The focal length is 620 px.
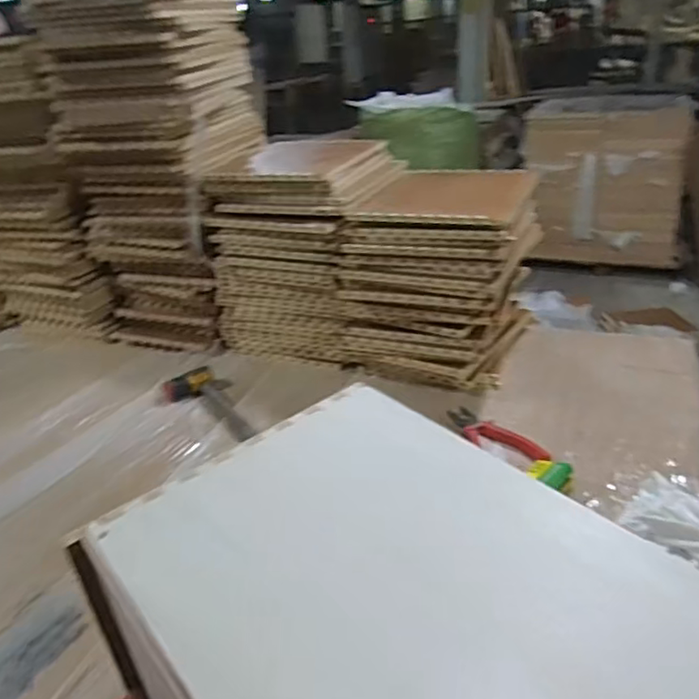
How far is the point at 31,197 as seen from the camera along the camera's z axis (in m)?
1.296

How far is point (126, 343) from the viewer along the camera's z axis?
1.439m

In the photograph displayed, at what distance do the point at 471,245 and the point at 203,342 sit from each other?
0.650 metres

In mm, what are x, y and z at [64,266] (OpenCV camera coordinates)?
(-645, -188, 1389)

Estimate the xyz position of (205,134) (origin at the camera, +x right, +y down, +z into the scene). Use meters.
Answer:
(-0.266, -0.397, 1.136)

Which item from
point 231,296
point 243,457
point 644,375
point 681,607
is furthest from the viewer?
point 231,296

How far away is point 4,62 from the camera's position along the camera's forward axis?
116.4 centimetres

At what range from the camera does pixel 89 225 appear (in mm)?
1318

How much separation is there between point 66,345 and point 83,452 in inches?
18.39

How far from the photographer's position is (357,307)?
3.810ft

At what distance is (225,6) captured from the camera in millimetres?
1260

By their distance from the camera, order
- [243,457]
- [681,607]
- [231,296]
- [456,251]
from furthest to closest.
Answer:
[231,296] > [456,251] > [243,457] > [681,607]

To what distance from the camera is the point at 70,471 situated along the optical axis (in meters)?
1.046

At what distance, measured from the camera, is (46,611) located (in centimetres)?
77.7

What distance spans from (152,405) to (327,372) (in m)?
0.358

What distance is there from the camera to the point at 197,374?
122.4cm

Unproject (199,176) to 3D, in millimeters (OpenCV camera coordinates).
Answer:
(-293, -337, 1197)

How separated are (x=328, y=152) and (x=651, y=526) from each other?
0.892 metres

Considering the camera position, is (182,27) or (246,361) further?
(246,361)

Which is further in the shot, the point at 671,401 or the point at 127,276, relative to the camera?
the point at 127,276

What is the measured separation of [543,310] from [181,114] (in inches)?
71.80

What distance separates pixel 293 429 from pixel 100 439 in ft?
2.462
